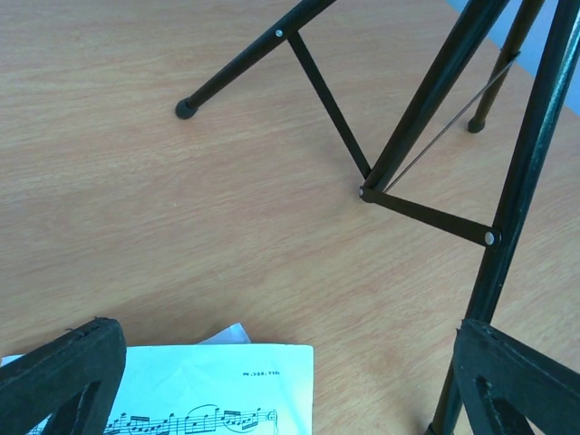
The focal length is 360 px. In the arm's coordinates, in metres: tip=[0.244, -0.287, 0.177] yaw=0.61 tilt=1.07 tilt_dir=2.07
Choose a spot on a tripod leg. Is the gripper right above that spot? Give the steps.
Tripod leg: pixel (517, 38)
Going straight down, the gripper lands at: (240, 405)
Gap right in the picture: about 0.190 m
Gap up in the picture: about 0.255 m
Picture right, in the arm's axes = (cos(yaw), sin(yaw)) = (cos(0.61), sin(0.61)) = (0.820, 0.573)
Picture up, in the arm's axes = (-sin(yaw), cos(yaw)) = (-0.573, 0.820)
Move = gap right * picture right + gap up * picture up = 0.190 * (0.820, 0.573) + 0.255 * (-0.573, 0.820) = (0.010, 0.318) m
New position = tip + move = (0.244, -0.287) + (0.010, 0.318) = (0.254, 0.031) m
Distance to move = sqrt(0.010^2 + 0.318^2) = 0.318 m
Lined up (within 0.02 m)? 0.318 >= 0.02, so no
